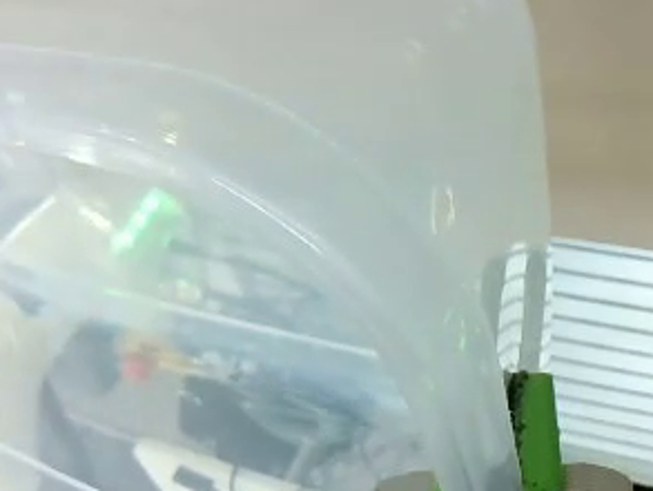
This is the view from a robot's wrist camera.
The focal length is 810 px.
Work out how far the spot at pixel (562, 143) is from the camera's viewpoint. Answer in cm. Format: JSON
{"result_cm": 39.4}

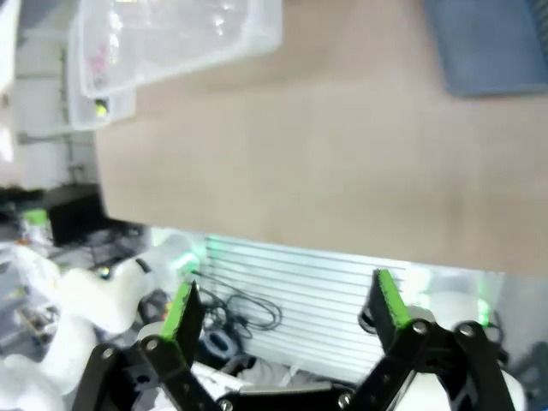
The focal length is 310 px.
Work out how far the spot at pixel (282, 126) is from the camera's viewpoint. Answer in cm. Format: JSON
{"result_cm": 56.8}

